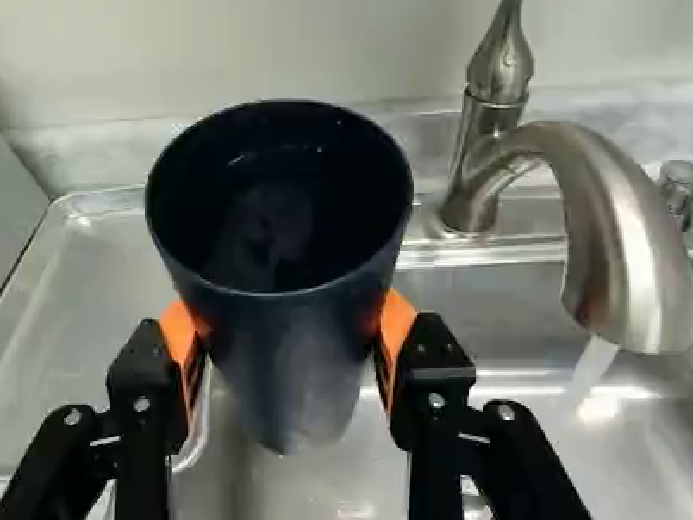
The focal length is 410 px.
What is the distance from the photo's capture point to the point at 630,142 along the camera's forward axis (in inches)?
19.43

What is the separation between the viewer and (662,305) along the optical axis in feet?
0.632

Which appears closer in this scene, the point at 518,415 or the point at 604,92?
the point at 518,415

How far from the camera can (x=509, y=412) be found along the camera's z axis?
0.132m

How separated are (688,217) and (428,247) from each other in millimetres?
255

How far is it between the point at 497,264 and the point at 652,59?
0.265m

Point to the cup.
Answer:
(287, 326)

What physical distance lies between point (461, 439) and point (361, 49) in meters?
0.388

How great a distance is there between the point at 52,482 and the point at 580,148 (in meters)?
0.256

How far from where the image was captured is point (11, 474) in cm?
30.2

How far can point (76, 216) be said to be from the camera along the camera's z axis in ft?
1.560

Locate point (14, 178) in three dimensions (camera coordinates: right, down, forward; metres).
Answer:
(-0.360, -0.087, 0.395)

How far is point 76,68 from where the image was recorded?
0.390 metres

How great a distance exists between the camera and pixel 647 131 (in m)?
0.486

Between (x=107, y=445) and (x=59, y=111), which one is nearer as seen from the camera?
(x=107, y=445)

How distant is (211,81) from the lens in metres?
0.420

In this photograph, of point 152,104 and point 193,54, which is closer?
point 193,54

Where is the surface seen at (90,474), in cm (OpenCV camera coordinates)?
(-7.1, 6.0, 11.1)
